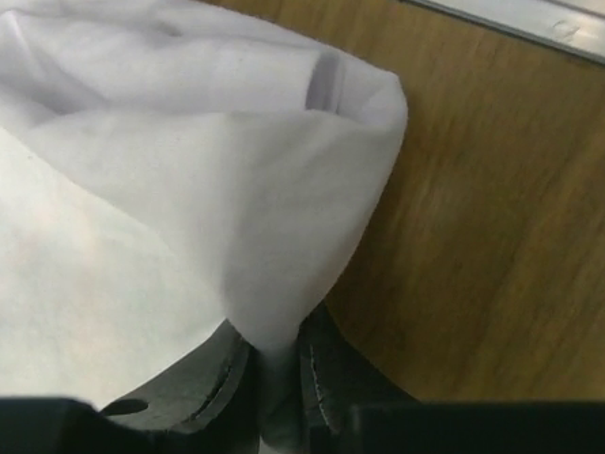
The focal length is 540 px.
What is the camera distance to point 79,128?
0.16 meters

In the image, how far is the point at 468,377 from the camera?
14.1 centimetres

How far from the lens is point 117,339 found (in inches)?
6.87

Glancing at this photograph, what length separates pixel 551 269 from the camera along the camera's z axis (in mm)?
131

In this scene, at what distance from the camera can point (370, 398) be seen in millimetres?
77

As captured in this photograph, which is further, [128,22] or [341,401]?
[128,22]

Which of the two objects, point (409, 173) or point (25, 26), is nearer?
point (409, 173)

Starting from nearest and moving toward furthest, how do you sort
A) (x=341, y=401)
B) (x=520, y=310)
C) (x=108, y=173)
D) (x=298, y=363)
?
(x=341, y=401) < (x=298, y=363) < (x=520, y=310) < (x=108, y=173)

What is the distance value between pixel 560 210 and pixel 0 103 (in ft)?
0.54

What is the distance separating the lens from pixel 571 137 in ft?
0.41

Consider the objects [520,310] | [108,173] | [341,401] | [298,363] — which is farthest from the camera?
[108,173]

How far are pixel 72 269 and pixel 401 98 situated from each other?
120 mm

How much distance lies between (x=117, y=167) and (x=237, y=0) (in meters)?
0.06

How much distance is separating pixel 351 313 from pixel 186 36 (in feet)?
0.30

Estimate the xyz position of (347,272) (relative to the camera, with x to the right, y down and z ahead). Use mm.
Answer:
(13, 13, 151)

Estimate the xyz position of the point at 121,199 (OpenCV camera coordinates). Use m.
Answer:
(-0.054, -0.008, 0.161)

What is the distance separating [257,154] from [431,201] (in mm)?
47

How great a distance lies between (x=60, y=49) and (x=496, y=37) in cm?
12.6

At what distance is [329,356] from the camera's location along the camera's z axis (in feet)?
0.32

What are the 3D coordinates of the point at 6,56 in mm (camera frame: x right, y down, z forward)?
(-94, -54, 171)

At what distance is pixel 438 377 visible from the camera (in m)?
0.14

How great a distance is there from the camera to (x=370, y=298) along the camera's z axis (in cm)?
14.9

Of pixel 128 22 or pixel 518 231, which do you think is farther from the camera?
pixel 128 22
